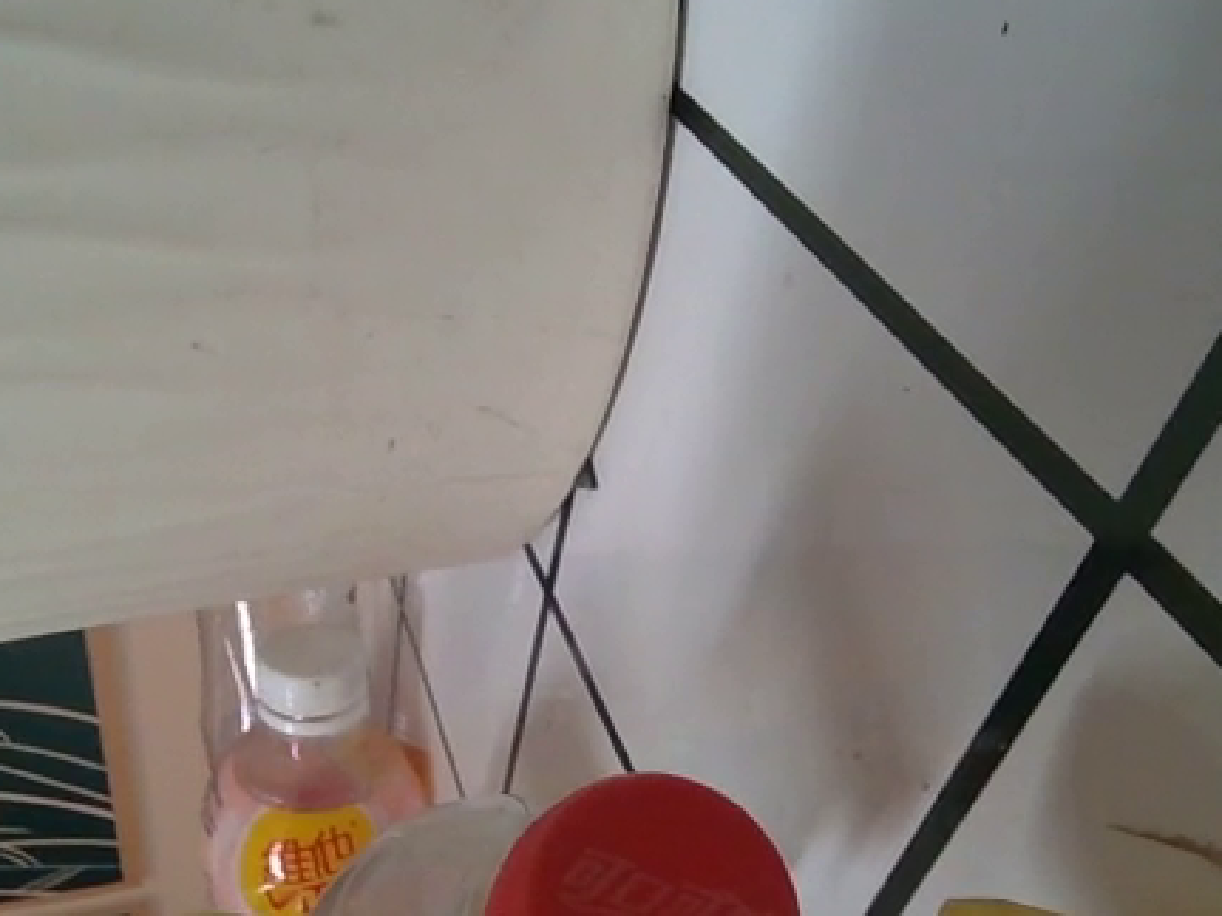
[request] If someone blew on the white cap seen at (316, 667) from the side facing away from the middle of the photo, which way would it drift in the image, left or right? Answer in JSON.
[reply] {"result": "right"}
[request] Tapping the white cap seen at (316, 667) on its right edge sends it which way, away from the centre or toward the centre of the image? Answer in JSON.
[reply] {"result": "away from the centre"}
